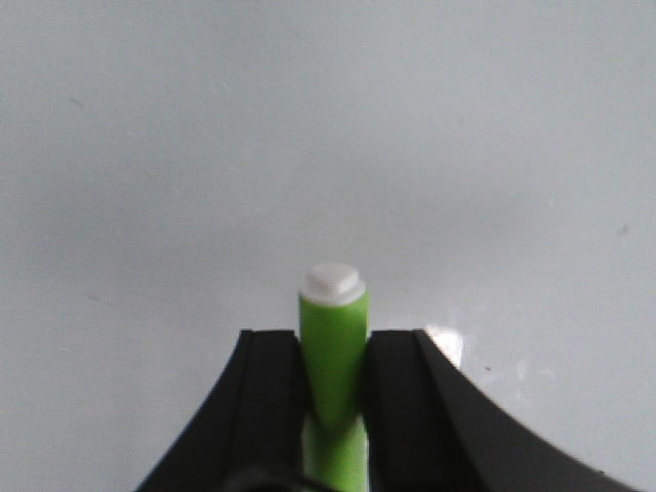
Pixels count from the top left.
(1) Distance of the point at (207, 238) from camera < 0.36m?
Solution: Yes.
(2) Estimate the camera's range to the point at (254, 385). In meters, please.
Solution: 0.092m.
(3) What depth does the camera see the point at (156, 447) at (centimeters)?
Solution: 17.3cm.
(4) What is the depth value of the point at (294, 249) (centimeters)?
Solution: 16.4cm.
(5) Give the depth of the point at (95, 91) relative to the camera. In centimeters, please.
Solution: 15.5cm.
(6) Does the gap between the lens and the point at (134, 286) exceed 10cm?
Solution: Yes.
